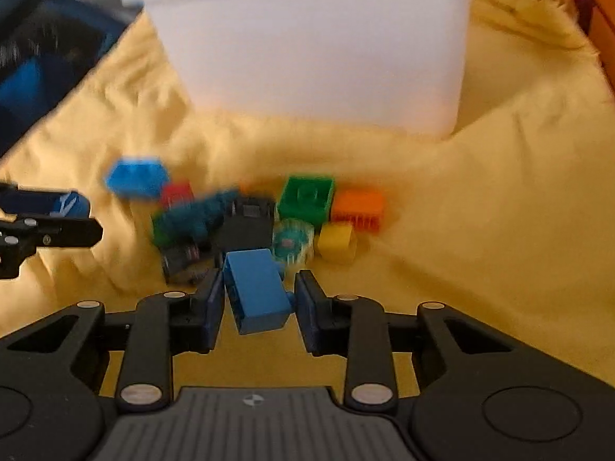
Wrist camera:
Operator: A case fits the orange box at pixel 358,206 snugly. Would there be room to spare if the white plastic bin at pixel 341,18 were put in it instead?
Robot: no
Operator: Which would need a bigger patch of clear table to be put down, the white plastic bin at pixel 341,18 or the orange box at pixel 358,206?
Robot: the white plastic bin
